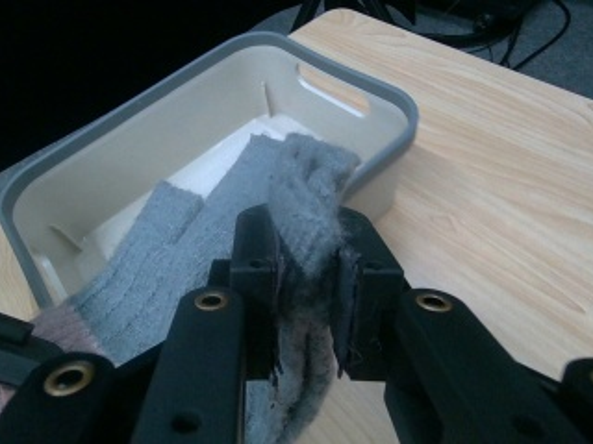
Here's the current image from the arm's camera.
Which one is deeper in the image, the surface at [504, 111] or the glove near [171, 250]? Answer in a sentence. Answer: It would be the surface at [504, 111].
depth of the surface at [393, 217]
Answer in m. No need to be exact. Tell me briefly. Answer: 0.33 meters, roughly.
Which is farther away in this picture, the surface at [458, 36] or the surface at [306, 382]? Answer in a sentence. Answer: The farther one is the surface at [458, 36].
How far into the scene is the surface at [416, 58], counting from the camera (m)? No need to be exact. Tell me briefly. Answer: 0.45 meters, roughly.
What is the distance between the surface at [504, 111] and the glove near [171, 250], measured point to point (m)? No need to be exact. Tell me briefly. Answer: About 0.35 meters.
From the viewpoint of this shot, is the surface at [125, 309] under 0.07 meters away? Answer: nope
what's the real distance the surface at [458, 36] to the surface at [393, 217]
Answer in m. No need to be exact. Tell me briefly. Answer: Roughly 1.25 meters.
